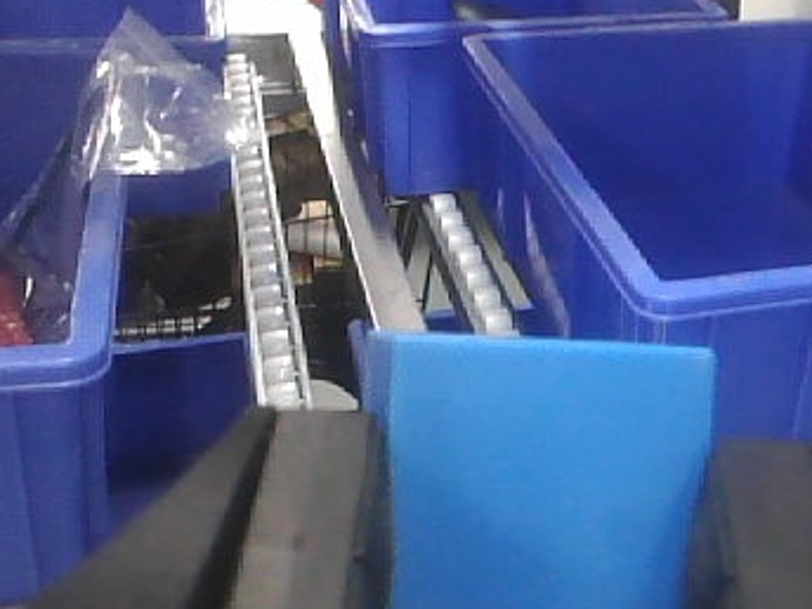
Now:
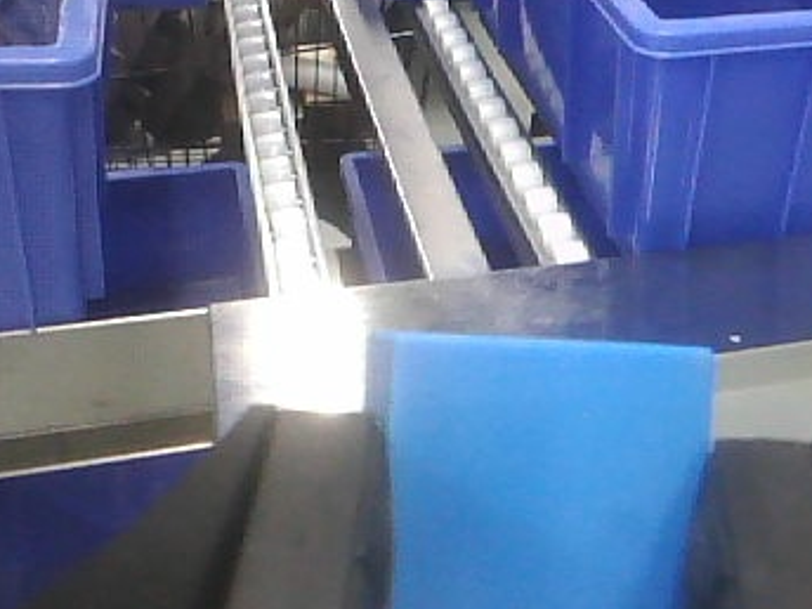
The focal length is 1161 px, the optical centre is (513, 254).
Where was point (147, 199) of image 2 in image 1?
[155, 369]
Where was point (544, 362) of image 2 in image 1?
moved
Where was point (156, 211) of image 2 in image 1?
[164, 385]
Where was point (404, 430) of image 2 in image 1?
moved
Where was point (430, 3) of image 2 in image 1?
[436, 201]
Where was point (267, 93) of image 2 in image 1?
[276, 309]
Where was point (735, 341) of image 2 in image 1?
out of view
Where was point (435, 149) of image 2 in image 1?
hidden
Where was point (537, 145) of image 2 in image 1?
hidden
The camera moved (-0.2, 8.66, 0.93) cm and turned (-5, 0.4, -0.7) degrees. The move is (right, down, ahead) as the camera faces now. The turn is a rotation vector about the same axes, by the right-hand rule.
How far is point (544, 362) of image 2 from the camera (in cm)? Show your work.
Same point in image 1: it moved, so can't triangulate
Depth ≈ 11.6 cm
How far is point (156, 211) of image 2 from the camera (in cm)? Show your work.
Same point in image 1: (164, 385)
Lens distortion: small
Corrected for the turn = (164, 385) rotated by (5, -0.4, 0.7) degrees = (156, 279)
Disparity in y = 279 − 211 = 68 px
Pixels from centre = 279 − 254 = 25 px
Depth = (focal length × move down − pixels from centre × move ahead) / disparity = (1161 × 8.66 − 25 × 0.93) / 68 = (10054.26 − 23.25) / 68 = 10031.01 / 68 = 147.5 cm
